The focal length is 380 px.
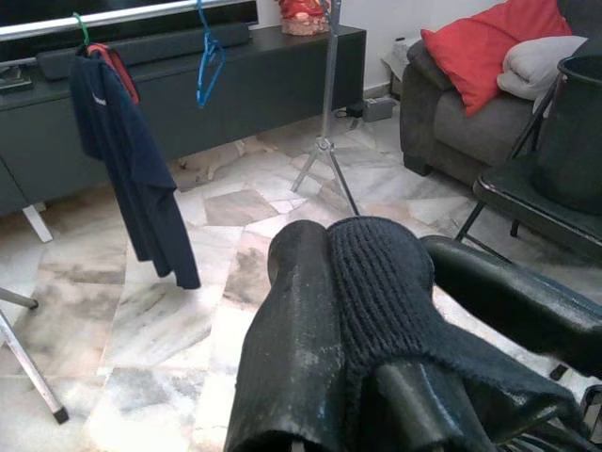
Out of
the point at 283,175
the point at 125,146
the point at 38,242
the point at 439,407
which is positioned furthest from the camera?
the point at 283,175

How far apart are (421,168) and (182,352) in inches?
47.10

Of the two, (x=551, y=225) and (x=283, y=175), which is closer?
(x=551, y=225)

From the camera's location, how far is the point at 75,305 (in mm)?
1167

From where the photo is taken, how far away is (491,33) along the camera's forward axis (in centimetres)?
130.4

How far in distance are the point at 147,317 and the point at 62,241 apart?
0.56 m

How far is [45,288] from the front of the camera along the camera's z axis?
4.020ft

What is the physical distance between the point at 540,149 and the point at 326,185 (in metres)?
0.87

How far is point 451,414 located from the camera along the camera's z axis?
8.2 centimetres

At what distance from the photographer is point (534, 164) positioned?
97.3cm

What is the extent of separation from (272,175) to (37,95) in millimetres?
897

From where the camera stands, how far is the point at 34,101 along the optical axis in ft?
3.62

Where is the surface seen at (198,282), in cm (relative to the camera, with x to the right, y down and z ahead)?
(-29.1, 15.9, 108.5)

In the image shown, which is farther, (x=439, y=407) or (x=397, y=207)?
(x=397, y=207)

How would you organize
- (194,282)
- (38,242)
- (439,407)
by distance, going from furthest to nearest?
(38,242) > (194,282) > (439,407)

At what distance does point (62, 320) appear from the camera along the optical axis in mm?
1122

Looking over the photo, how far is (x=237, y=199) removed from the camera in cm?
158.5

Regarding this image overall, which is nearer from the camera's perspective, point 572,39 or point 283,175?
point 572,39

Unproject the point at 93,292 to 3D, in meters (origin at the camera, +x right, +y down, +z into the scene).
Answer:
(-0.657, 0.208, 1.206)

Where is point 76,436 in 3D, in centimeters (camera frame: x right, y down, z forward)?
(-51.1, 47.8, 86.7)

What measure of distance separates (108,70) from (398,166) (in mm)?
1298

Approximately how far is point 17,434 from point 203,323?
47.6cm

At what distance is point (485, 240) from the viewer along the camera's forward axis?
1325 millimetres
